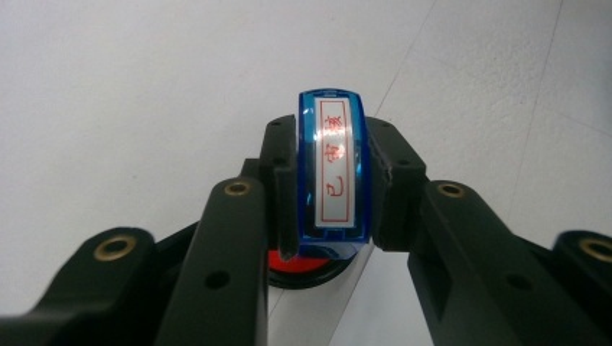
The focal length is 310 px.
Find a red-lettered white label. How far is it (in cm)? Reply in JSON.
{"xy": [334, 214], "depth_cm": 9.8}
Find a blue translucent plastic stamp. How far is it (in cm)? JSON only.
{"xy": [332, 146], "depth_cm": 9.9}
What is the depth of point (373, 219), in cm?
9.6
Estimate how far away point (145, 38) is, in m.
0.208
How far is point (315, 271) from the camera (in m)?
0.142
